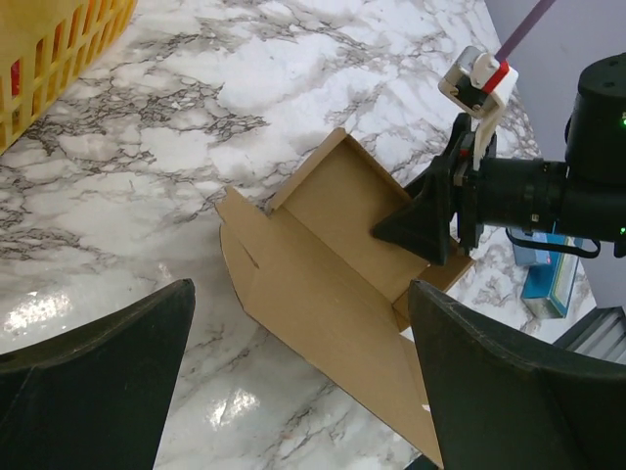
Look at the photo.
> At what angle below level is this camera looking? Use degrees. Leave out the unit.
55
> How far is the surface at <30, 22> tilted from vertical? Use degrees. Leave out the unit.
2
